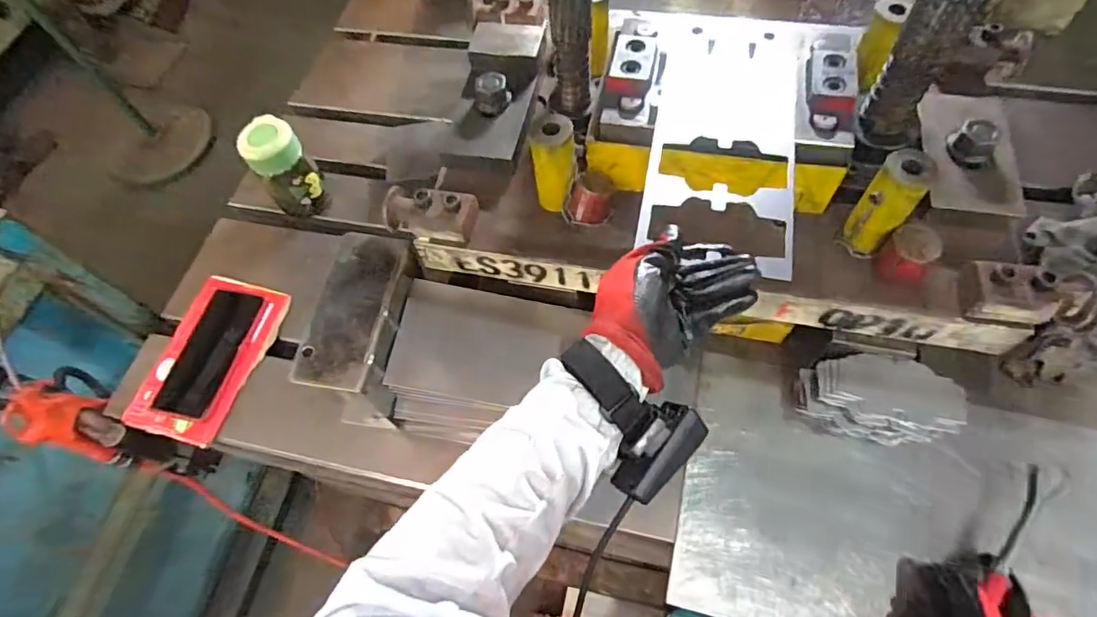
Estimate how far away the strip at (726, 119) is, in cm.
48.9
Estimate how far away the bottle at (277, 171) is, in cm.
71.6
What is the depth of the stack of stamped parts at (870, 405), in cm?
55.0
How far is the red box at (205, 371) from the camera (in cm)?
66.2
